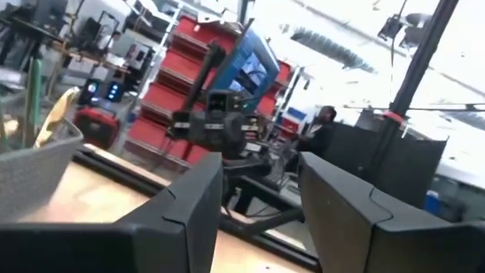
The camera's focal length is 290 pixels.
> Checking: how far is the caddy located at (x=0, y=175) from my camera right now?
0.353 meters.
> Does the end effector need a leftward or rightward shift to align with the caddy located at (x=0, y=175)?
Left.
